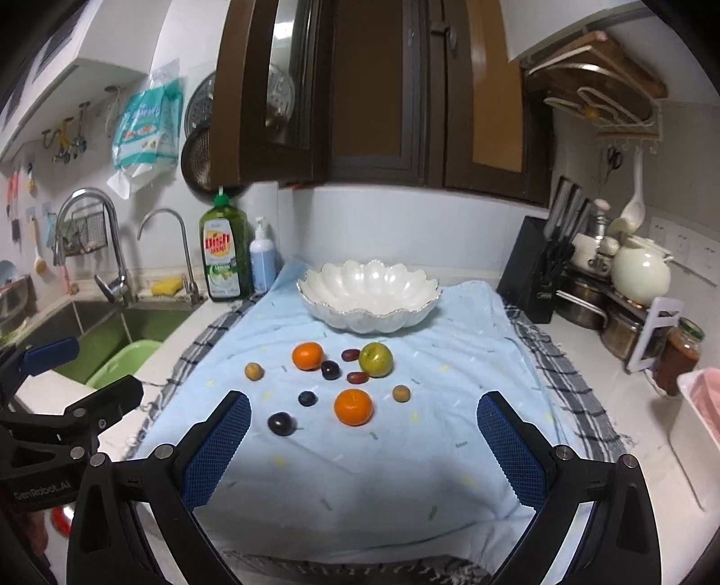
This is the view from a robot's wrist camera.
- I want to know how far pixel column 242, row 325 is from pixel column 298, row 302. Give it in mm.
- Approximately 149 millimeters.
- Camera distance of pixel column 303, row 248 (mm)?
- It's roughly 667 millimeters from the lens.
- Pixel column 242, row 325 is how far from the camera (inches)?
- The camera is 19.3 inches from pixel column 242, row 325.
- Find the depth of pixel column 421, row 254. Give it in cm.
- I'd estimate 67.9 centimeters.
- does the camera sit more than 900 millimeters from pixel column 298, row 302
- No.
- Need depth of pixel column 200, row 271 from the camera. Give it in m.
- 0.682 meters or so.
